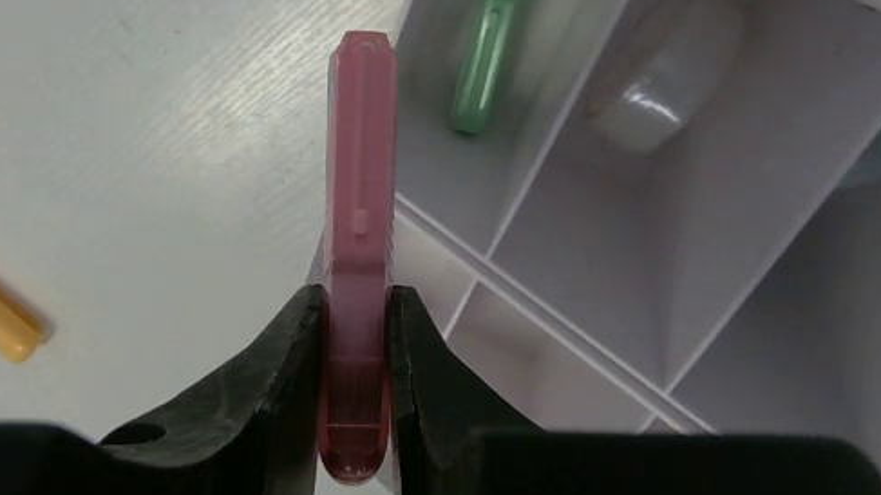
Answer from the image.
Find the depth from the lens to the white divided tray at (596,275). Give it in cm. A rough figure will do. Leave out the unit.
19
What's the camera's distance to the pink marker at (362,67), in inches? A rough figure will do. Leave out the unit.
5
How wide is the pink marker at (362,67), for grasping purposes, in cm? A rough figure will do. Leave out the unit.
1
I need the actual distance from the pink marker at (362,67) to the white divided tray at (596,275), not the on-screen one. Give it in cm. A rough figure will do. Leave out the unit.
10
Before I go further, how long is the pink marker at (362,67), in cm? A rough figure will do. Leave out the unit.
8
